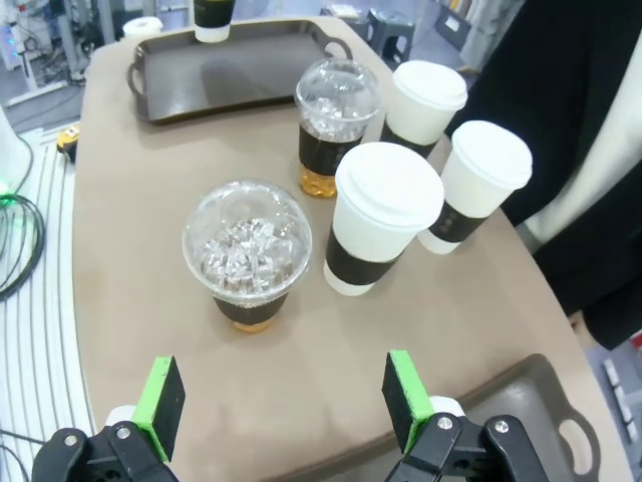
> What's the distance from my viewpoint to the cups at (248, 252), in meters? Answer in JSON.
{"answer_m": 0.218}
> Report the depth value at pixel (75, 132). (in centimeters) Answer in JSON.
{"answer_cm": 59.5}
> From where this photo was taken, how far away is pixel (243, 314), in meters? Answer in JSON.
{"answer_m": 0.293}
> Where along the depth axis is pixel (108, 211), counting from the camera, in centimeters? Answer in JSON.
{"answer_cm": 40.6}
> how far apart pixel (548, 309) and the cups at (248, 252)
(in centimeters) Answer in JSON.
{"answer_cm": 43.0}
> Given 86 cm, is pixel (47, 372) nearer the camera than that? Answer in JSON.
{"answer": true}
